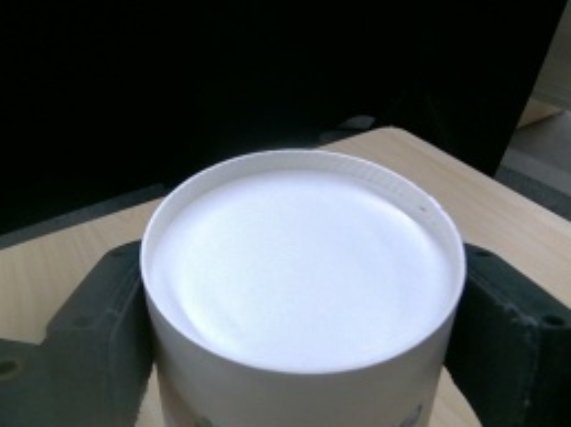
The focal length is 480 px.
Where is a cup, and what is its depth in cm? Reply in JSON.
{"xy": [304, 259], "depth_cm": 8.5}
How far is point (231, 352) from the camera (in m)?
0.072
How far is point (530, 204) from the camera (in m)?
0.454
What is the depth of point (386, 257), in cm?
8.5
